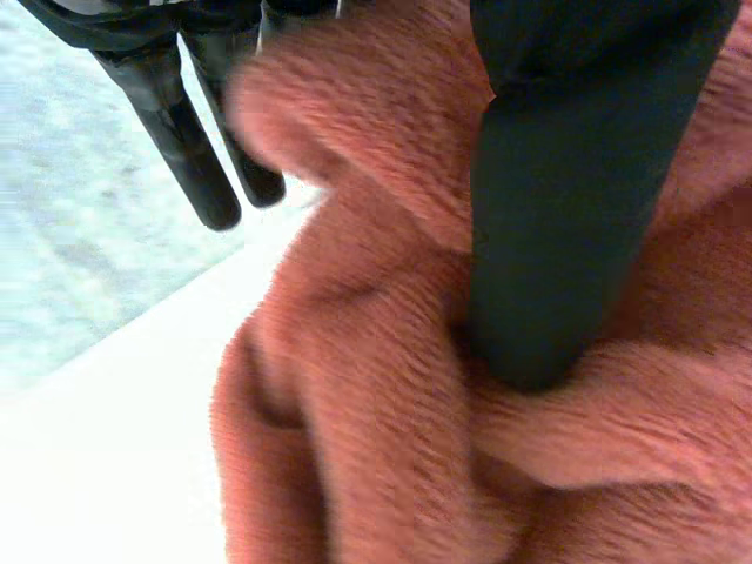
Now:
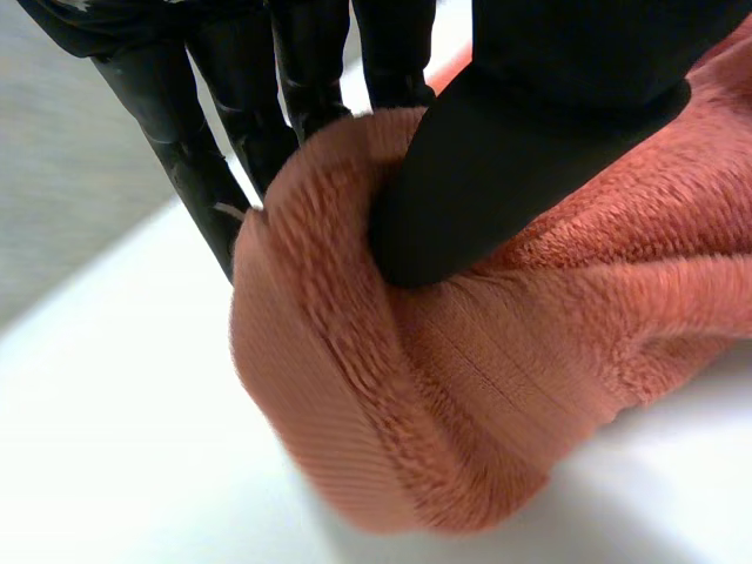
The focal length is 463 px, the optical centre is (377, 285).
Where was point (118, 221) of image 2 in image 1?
out of view
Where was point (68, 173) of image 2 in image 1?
out of view
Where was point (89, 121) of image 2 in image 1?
out of view
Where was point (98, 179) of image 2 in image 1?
out of view
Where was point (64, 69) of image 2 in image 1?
out of view
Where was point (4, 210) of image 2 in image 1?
out of view
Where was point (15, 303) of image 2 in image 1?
out of view
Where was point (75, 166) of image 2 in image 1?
out of view
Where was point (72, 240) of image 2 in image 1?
out of view
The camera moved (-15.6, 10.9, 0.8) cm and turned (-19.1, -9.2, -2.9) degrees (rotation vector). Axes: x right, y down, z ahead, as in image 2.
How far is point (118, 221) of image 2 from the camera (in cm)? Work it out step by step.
Same point in image 1: out of view, so can't triangulate
Depth ≈ 54.0 cm
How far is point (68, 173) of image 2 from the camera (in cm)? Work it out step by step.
Same point in image 1: out of view, so can't triangulate
Depth ≈ 50.0 cm
